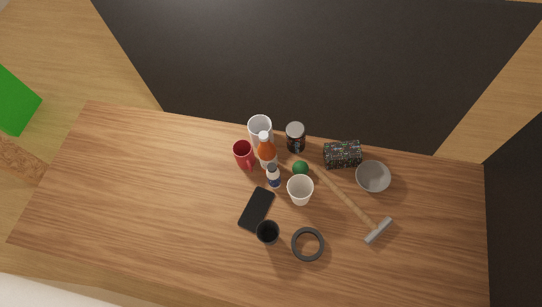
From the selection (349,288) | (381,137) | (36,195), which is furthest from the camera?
(381,137)

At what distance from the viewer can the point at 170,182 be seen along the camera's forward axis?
45.93 inches

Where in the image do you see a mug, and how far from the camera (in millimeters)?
[258, 126], 1200 millimeters

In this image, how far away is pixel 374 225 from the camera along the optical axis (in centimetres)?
101.5

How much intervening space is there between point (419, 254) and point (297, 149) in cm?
50.2

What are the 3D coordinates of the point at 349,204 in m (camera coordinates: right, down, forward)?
(0.252, 0.166, 1.053)

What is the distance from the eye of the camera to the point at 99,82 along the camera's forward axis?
2.309m

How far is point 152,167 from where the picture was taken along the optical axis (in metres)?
1.201

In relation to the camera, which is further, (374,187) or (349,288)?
(374,187)

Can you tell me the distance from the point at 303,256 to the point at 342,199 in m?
0.224

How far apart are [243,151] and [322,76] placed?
1.623 ft

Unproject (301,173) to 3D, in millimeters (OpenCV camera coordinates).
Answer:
(104, 65, 1093)

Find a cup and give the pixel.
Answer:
[300, 188]

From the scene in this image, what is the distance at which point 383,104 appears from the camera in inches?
57.20

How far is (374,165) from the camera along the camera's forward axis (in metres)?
1.108

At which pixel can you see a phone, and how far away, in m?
(255, 208), 1.088 m

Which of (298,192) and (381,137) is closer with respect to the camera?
(298,192)

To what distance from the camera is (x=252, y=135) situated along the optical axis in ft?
3.672

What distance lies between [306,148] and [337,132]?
0.615 m

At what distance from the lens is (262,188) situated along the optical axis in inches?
44.02
